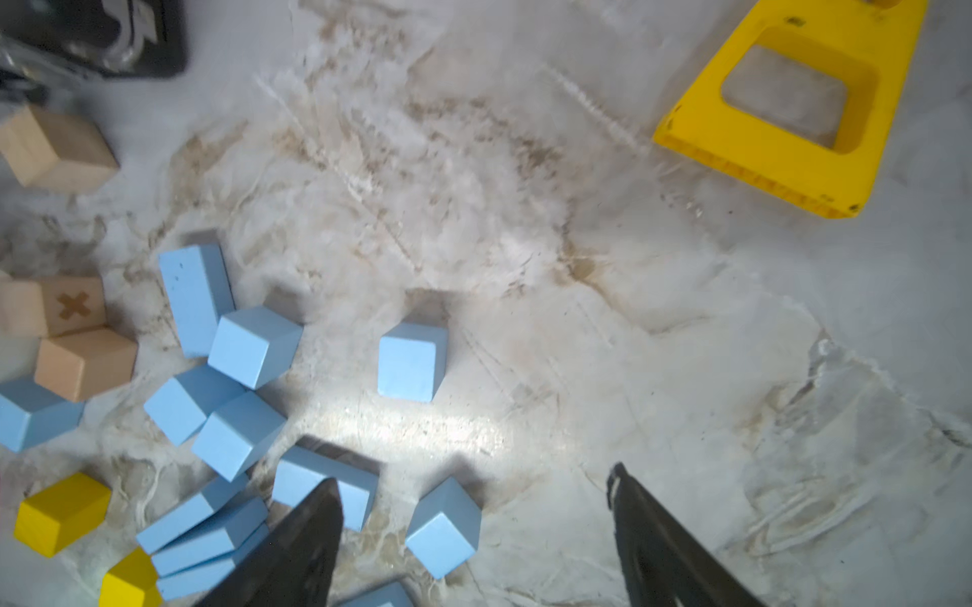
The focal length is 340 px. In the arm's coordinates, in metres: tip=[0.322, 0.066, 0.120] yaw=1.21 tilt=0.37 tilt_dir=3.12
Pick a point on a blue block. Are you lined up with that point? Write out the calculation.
Blue block: pixel (194, 270)
Where the gripper would land: (504, 370)
Gap right in the picture ≈ -0.178 m
Gap up in the picture ≈ 0.053 m
Picture right, in the arm's axes = (cos(yaw), sin(yaw)) = (cos(1.21), sin(1.21)) = (0.353, 0.936)
Picture up, in the arm's axes = (-sin(yaw), cos(yaw)) = (-0.936, 0.353)
Move = gap right × picture right + gap up × picture up = -0.178 × (0.353, 0.936) + 0.053 × (-0.936, 0.353) = (-0.112, -0.148) m
Goal = tip + move = (0.322, 0.066) + (-0.112, -0.148) = (0.210, -0.082) m
Length of the move = √((-0.112)² + (-0.148)²) = 0.186 m
Lined up (within 0.02 m)? 0.186 ≥ 0.02, so no
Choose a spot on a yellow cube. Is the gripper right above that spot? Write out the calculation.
Yellow cube: pixel (123, 578)
Where the gripper would land: (504, 370)
Gap right in the picture ≈ -0.242 m
Gap up in the picture ≈ -0.131 m
Picture right, in the arm's axes = (cos(yaw), sin(yaw)) = (cos(1.21), sin(1.21)) = (0.353, 0.936)
Picture up, in the arm's axes = (-sin(yaw), cos(yaw)) = (-0.936, 0.353)
Move = gap right × picture right + gap up × picture up = -0.242 × (0.353, 0.936) + (-0.131) × (-0.936, 0.353) = (0.037, -0.273) m
Goal = tip + move = (0.322, 0.066) + (0.037, -0.273) = (0.359, -0.207) m
Length of the move = √(0.037² + (-0.273)²) = 0.275 m
Lined up (within 0.02 m)? 0.275 ≥ 0.02, so no
